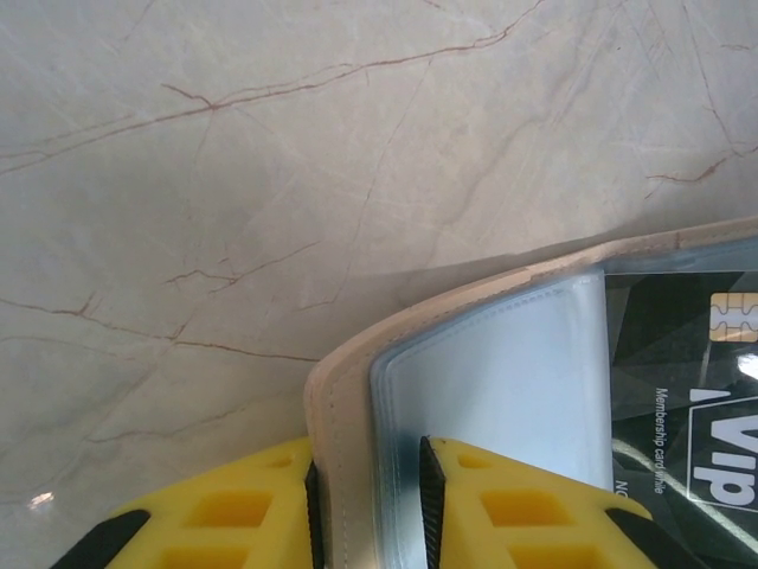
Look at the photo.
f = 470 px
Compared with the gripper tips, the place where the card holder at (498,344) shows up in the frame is higher.
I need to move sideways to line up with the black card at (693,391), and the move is 3 inches to the right.
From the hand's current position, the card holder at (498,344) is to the right.
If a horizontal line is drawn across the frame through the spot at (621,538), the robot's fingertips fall above it.
